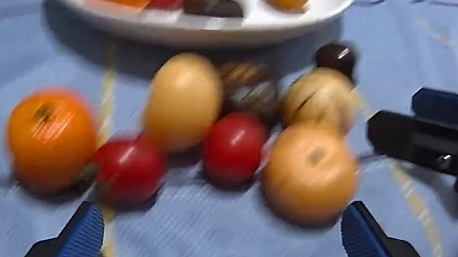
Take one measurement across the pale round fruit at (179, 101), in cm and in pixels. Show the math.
Real size ≈ 3.3 cm
Endpoints: (151, 82), (212, 124)
Apparent size = √((212 − 151)² + (124 − 82)²) = 74 px
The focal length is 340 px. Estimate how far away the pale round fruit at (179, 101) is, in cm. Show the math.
Distance = focal length × real size / apparent size = 340 × 3.3 / 74 = 15.2 cm
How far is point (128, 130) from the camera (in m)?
0.17
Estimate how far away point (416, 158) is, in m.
0.11
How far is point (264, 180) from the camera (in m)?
0.14
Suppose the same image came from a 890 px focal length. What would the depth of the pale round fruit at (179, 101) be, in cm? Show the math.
Distance = focal length × real size / apparent size = 890 × 3.3 / 74 = 39.7 cm
